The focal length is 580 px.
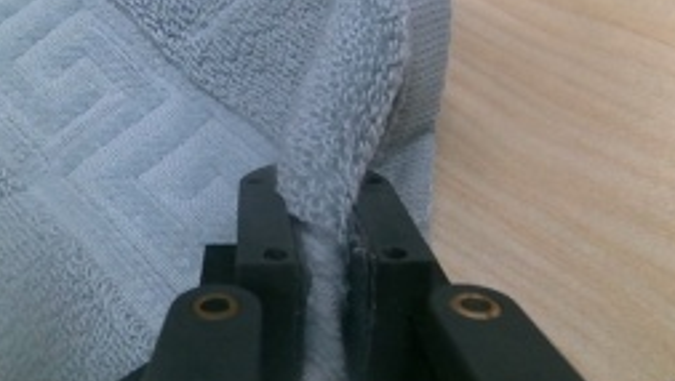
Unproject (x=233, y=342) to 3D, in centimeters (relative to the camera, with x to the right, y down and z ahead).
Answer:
(-1.2, 1.7, 6.3)

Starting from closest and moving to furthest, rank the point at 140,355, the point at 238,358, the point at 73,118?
the point at 238,358 → the point at 140,355 → the point at 73,118

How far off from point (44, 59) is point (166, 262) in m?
0.075

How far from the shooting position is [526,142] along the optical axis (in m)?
0.134

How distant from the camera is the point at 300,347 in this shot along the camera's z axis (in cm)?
8.1

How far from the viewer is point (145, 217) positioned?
0.104m

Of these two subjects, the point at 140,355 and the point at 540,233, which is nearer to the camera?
the point at 140,355

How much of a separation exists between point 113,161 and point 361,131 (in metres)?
0.053

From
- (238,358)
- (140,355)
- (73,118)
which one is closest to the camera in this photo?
(238,358)

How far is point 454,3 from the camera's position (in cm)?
15.4

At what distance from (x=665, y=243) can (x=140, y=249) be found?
4.01 inches

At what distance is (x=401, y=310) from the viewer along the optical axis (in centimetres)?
7.6

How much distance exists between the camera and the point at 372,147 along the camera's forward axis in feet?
0.312

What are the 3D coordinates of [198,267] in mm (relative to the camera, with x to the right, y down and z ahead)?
(-24, 13, 96)

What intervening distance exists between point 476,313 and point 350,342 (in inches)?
0.79

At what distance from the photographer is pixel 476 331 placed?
0.067 meters

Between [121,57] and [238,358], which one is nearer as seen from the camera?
[238,358]

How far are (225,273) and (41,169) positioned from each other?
0.057 m

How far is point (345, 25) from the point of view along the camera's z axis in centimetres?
9.8

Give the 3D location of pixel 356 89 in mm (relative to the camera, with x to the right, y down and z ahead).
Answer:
(3, -16, 95)

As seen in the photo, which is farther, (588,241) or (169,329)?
(588,241)

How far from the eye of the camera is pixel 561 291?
11.9 cm

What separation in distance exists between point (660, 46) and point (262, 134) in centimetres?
9.9
